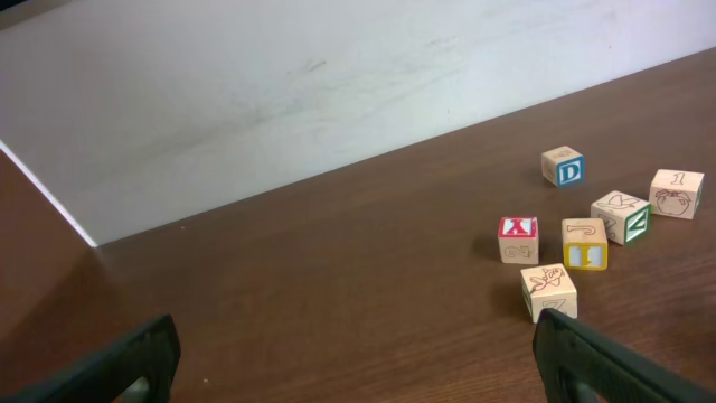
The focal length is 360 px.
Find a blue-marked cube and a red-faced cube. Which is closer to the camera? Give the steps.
Blue-marked cube: pixel (563, 161), depth ≈ 38.5 cm
Red-faced cube: pixel (518, 234), depth ≈ 31.4 cm
Compare the depths: 31.4 < 38.5
Answer: red-faced cube
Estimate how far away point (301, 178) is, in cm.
64.8
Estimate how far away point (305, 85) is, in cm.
56.9
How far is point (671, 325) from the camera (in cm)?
24.1
